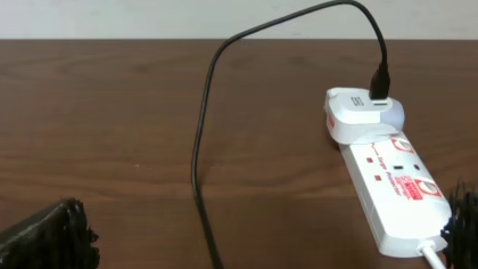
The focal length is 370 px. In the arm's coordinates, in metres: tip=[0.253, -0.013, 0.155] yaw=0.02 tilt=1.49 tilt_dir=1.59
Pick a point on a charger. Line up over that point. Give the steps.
Charger: pixel (354, 117)
Spot straight below the gripper: below the picture
Error right in the picture ≈ 0.081 m
Error up in the picture ≈ 0.221 m
Picture right, in the arm's axes = (cos(yaw), sin(yaw)) = (cos(0.02), sin(0.02)) = (1.000, 0.020)
Picture up, in the arm's axes = (-sin(yaw), cos(yaw)) = (-0.020, 1.000)
Move = error right × picture right + error up × picture up = 0.081 × (1.000, 0.020) + 0.221 × (-0.020, 1.000) = (0.077, 0.223) m
Goal = tip + move = (0.253, -0.013) + (0.077, 0.223) = (0.330, 0.210) m
Distance to move = √(0.077² + 0.223²) = 0.236 m
Lined up before moving (within 0.02 m)? 0.236 ≥ 0.02, so no
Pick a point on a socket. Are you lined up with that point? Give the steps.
Socket: pixel (393, 182)
Spot straight below the gripper: below the picture
Error right in the picture ≈ 0.106 m
Error up in the picture ≈ 0.168 m
Picture right, in the arm's axes = (cos(yaw), sin(yaw)) = (cos(0.02), sin(0.02)) = (1.000, 0.020)
Picture up, in the arm's axes = (-sin(yaw), cos(yaw)) = (-0.020, 1.000)
Move = error right × picture right + error up × picture up = 0.106 × (1.000, 0.020) + 0.168 × (-0.020, 1.000) = (0.103, 0.170) m
Goal = tip + move = (0.253, -0.013) + (0.103, 0.170) = (0.356, 0.157) m
Distance to move = √(0.103² + 0.170²) = 0.199 m
Lined up (within 0.02 m)? 0.199 ≥ 0.02, so no
